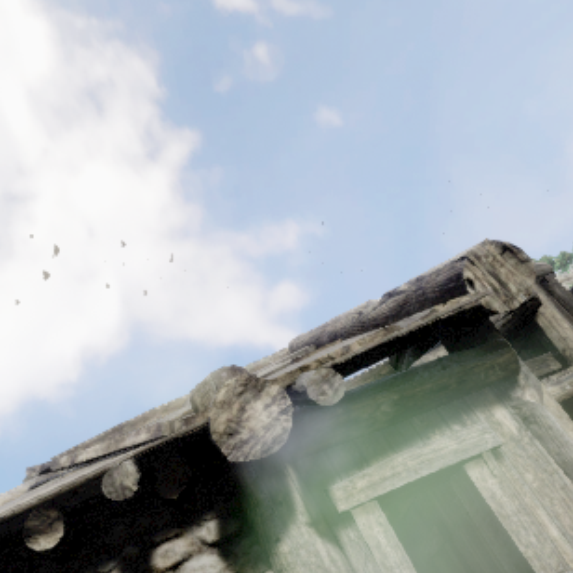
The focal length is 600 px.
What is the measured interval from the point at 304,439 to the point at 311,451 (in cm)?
12

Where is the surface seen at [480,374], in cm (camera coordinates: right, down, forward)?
(154, 74, 487)

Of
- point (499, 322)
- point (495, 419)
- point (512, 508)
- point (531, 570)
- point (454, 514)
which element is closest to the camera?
point (531, 570)

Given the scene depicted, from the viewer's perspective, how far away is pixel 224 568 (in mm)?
3885

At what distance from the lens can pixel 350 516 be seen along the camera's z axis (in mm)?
4257

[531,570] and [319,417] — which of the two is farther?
[319,417]

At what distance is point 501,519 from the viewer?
4170mm

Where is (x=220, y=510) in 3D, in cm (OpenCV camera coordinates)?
(-49, 166, 416)

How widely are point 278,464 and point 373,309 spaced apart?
2.77 m

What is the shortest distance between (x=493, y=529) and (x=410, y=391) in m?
1.20

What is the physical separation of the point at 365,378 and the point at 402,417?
324 inches

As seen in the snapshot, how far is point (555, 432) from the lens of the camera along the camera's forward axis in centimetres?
456

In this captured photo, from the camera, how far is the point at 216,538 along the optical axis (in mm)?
4024

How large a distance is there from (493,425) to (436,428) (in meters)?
0.44

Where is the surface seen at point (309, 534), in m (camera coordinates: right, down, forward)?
(0.17, 1.71, 3.88)

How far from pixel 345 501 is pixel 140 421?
6226 mm

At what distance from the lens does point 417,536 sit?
8.19 metres

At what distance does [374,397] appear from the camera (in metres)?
4.74

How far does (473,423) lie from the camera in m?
4.71

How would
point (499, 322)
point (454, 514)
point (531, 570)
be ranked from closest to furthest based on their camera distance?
point (531, 570), point (454, 514), point (499, 322)

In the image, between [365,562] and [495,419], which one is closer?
[365,562]

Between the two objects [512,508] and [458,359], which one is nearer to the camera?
[512,508]

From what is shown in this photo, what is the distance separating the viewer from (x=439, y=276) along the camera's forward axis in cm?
508
